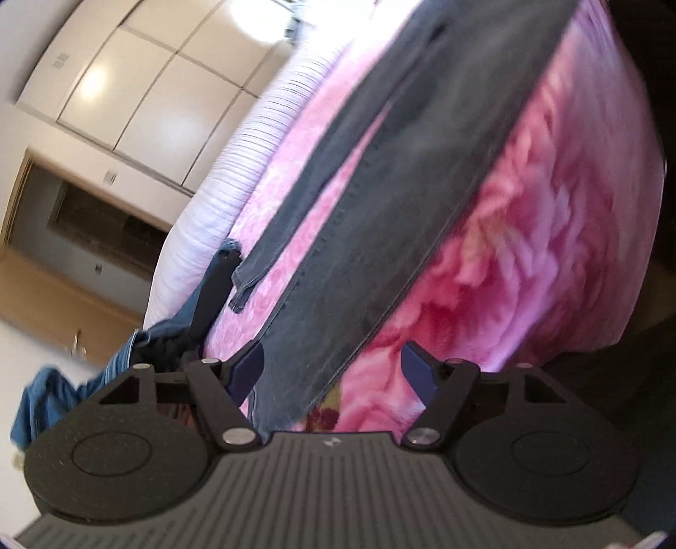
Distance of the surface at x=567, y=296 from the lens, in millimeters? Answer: It's roughly 207 mm from the lens.
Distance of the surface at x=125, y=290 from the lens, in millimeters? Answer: It's roughly 2534 mm from the lens.
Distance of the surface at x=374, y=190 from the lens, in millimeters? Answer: It's roughly 298 mm from the lens.
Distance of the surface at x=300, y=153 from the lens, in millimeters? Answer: It's roughly 667 mm from the lens.
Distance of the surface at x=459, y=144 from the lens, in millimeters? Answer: It's roughly 212 mm from the lens.
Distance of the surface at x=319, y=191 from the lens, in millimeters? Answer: It's roughly 434 mm from the lens.
